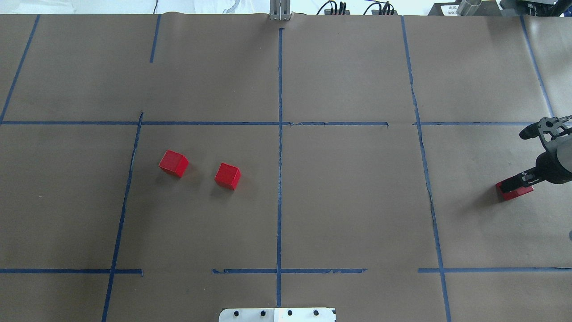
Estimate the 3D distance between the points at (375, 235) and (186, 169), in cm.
52.4
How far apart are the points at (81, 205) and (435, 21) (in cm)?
119.1
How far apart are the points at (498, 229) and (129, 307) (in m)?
0.92
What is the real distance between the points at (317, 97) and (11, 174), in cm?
85.9
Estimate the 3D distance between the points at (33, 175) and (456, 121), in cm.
117.3
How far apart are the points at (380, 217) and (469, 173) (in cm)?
28.3
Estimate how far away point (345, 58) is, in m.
0.98
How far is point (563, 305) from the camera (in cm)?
73.6
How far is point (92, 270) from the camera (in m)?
0.75
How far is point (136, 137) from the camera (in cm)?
87.6
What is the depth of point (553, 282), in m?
0.76
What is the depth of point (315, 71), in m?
0.96
